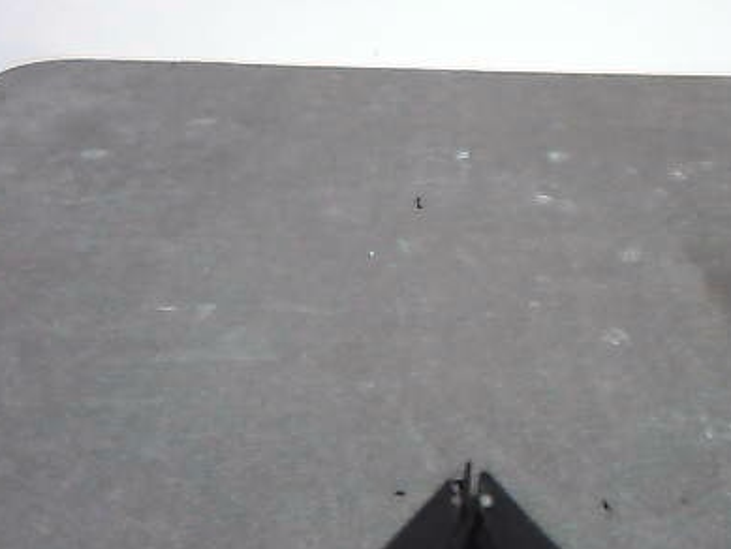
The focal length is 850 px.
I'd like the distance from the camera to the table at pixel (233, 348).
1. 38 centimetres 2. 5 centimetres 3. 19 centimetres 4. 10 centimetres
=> 1
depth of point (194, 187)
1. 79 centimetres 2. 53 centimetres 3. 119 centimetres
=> 2
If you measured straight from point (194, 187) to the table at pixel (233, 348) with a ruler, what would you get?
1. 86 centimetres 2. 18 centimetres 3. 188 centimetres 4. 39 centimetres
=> 2
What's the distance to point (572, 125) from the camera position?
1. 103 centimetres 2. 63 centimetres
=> 2
